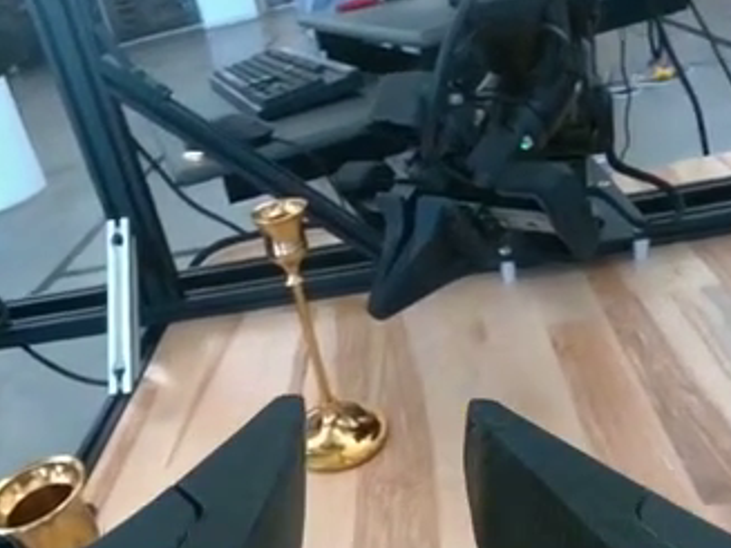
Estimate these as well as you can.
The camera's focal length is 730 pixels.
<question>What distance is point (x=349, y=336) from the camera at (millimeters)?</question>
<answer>I'd say 568 mm.</answer>
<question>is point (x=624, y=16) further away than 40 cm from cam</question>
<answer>yes</answer>
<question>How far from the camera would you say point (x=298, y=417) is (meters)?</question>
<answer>0.10 m from the camera.</answer>
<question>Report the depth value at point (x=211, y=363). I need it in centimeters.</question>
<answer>Estimated at 57 cm.</answer>
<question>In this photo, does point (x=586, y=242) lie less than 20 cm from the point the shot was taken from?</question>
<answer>no</answer>
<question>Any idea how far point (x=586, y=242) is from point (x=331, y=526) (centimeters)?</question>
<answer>Close to 21 cm.</answer>
